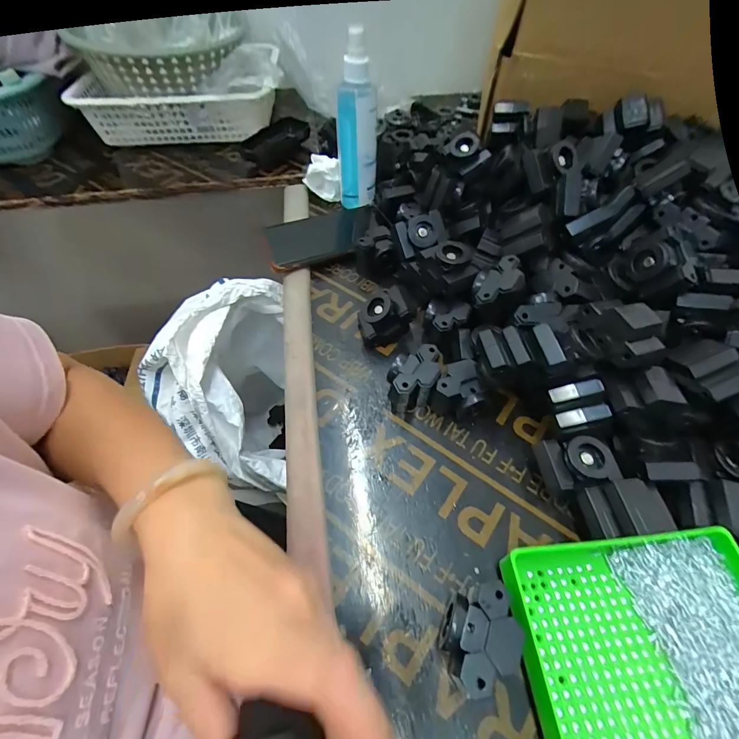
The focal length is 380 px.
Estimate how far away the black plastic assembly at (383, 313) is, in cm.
37.2
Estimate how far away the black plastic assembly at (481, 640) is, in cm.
23.0
